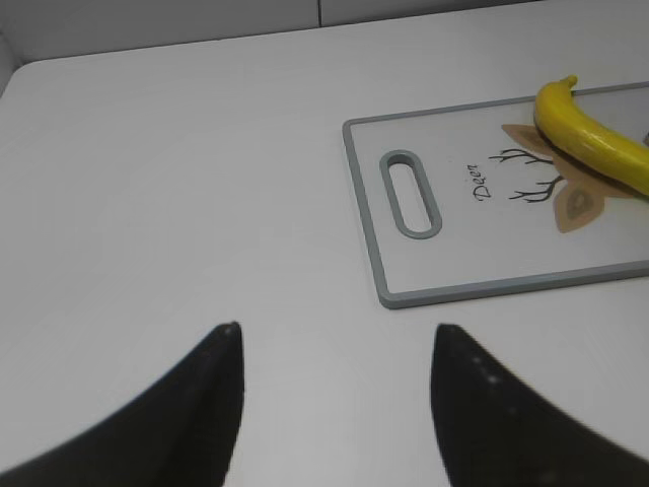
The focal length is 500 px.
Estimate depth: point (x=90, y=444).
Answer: 7.0 centimetres
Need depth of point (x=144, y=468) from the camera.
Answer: 6.4 centimetres
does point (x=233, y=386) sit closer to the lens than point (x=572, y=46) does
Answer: yes
